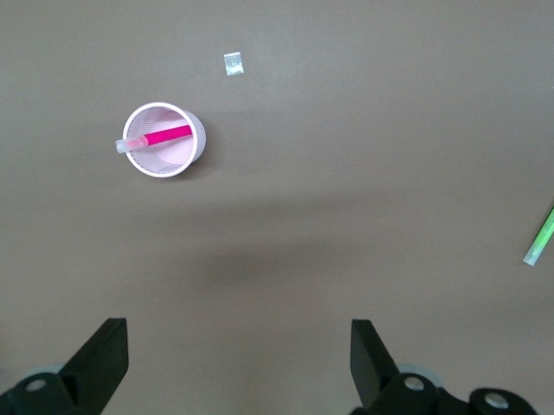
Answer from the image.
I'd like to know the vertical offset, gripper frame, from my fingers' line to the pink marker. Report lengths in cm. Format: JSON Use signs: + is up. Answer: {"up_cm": 8}
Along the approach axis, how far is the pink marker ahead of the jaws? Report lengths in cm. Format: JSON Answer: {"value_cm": 29}
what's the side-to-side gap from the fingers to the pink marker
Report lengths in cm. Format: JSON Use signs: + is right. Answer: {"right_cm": -15}
